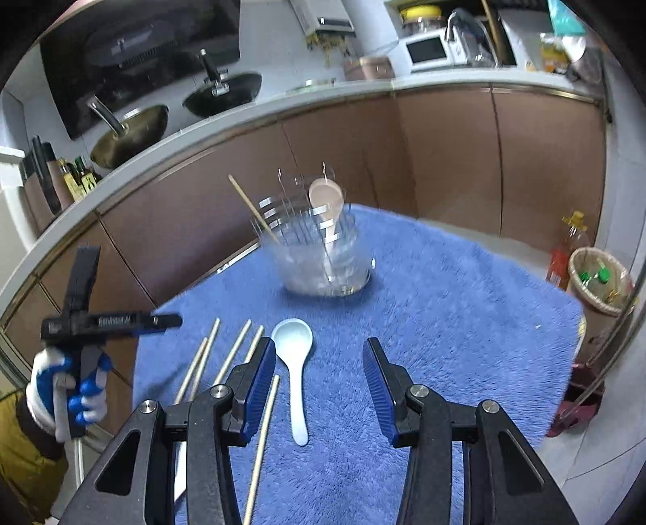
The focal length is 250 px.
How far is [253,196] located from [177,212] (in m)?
0.226

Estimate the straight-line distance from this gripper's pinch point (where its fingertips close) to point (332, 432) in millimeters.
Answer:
130

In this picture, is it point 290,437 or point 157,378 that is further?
point 157,378

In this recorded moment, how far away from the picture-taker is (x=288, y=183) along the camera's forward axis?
0.723 m

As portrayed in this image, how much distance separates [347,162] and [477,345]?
79.4 centimetres

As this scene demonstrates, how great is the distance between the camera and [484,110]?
602mm

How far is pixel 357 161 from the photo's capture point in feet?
2.815

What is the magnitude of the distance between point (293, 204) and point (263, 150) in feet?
1.396

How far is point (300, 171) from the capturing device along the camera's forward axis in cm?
73.0

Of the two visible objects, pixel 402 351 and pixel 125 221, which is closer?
pixel 402 351

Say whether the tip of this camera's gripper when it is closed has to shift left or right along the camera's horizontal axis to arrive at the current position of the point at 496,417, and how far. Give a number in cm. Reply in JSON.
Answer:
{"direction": "right", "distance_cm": 5.7}

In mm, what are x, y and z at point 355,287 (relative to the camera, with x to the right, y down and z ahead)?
(49, 9, 337)

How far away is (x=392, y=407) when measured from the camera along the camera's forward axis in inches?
2.85

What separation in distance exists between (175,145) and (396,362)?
652mm

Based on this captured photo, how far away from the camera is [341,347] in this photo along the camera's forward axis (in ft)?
0.927

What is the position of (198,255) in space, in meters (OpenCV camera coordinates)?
(-0.330, -0.068, 0.624)

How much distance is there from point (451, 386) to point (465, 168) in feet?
3.278

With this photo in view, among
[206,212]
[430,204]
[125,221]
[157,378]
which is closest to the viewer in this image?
[157,378]

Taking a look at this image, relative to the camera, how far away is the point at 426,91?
0.731 m

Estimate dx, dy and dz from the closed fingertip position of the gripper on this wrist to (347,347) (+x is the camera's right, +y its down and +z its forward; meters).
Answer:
(0.032, 0.041, 0.150)

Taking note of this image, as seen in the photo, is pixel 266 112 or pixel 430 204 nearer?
pixel 266 112

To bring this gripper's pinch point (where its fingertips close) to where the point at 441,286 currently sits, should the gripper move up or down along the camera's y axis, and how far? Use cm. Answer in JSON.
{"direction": "up", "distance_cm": 2.9}

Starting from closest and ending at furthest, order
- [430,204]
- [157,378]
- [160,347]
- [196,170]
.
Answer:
[157,378], [160,347], [196,170], [430,204]

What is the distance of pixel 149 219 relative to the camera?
50.6 centimetres

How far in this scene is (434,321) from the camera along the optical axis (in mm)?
266

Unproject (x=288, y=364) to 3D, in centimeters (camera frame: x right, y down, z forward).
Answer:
(-3.5, 9.8, 27.9)

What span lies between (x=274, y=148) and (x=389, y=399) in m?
0.737
